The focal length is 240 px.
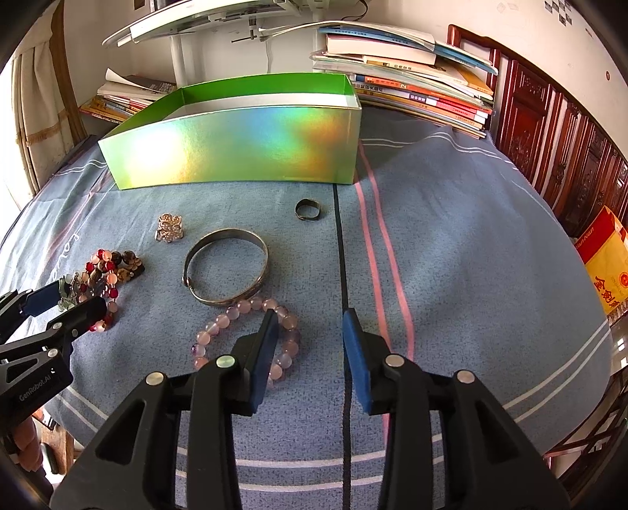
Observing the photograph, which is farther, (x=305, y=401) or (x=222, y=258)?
(x=222, y=258)

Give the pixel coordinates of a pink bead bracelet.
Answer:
(290, 321)

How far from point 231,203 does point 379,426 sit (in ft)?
0.620

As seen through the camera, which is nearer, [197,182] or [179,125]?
[179,125]

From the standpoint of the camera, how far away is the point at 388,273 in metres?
0.147

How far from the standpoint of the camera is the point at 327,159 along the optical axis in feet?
0.612

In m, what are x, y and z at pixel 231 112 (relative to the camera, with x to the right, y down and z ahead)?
(-0.061, -0.110, 0.155)

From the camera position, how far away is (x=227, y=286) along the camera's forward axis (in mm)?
142

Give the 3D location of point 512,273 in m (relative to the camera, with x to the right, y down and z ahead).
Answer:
(0.163, 0.015, 0.144)

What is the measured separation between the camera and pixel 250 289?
137 millimetres

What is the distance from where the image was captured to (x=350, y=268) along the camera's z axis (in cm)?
15.0

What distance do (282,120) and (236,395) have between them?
6.89 inches

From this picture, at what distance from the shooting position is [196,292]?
0.139 metres

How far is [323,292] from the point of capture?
13.9cm

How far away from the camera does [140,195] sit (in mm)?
207

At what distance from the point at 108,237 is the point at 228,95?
27.4cm

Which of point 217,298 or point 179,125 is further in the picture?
point 179,125

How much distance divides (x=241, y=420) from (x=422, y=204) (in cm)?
20.4

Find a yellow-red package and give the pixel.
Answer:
[607,259]
